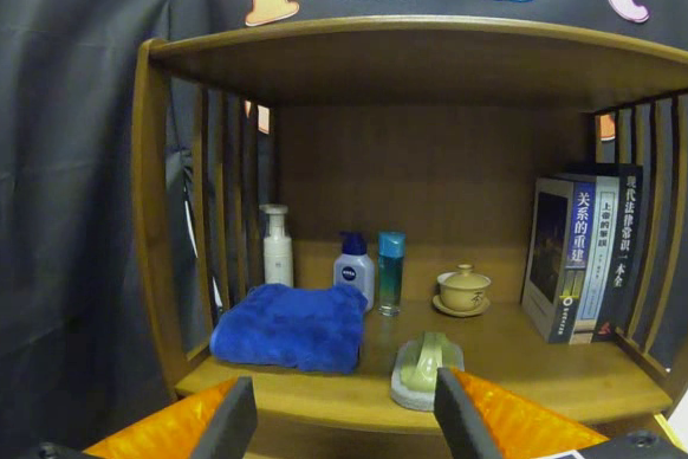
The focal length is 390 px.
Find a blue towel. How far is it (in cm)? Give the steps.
Location: (292, 327)
Edge pixels: (220, 320), (362, 330)
Apparent size = sqrt((362 - 220)^2 + (330 - 320)^2) = 142 px
Actual size ≈ 15.8 cm
Depth = focal length * actual size / apparent size = 390 * 15.8 / 142 = 43.4 cm
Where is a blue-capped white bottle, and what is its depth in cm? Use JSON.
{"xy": [356, 265], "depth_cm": 56.9}
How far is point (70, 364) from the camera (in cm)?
69.6
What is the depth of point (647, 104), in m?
0.365
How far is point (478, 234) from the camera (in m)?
0.618
